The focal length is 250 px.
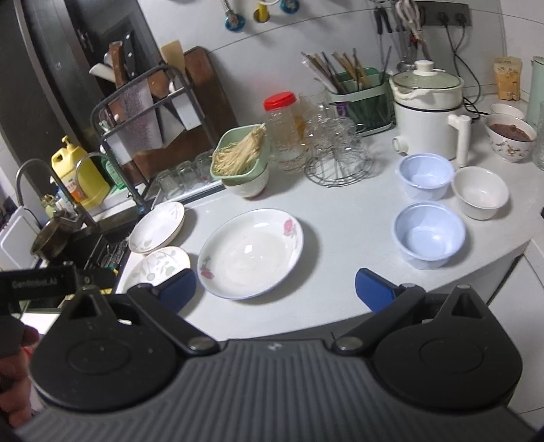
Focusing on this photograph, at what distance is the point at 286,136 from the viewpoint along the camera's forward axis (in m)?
0.59

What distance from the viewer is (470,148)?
1.584 ft

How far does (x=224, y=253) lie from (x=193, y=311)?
132mm

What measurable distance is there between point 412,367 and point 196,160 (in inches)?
28.85

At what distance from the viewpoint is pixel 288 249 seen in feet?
1.45

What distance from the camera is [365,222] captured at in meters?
0.44

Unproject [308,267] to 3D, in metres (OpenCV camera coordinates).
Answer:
(0.054, 0.098, 0.408)

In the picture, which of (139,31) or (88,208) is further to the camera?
(88,208)

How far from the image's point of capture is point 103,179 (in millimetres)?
940

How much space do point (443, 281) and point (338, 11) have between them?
0.70m

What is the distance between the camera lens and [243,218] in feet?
1.67

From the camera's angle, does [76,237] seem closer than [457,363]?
No

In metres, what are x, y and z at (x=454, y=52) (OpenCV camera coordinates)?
(0.609, -0.531, 0.568)

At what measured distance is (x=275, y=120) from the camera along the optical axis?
56.3cm

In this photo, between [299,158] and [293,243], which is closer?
[293,243]

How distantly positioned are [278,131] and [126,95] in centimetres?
39.4

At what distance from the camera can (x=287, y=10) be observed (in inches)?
20.72

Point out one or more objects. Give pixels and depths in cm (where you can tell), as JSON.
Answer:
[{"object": "leaf-patterned plate", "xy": [158, 267], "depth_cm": 51.1}, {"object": "rose-patterned plate", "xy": [252, 252], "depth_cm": 46.7}, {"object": "filled bowl", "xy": [510, 136]}]
